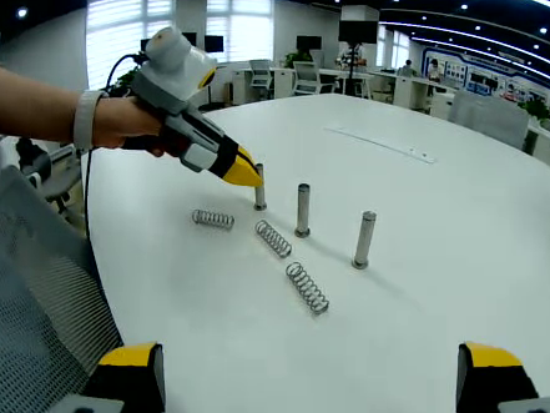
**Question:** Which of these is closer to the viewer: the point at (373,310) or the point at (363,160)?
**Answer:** The point at (373,310).

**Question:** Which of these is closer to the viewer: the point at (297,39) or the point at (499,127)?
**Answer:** The point at (499,127).

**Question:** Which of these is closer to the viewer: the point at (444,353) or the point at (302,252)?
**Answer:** The point at (444,353).

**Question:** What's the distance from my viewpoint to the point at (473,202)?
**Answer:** 34.4 cm.

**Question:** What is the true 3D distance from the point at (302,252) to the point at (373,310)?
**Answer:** 9.6 cm.

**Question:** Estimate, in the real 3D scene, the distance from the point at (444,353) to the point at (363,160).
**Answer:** 38.9 cm.

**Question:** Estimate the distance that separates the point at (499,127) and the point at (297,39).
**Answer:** 509.8 cm.

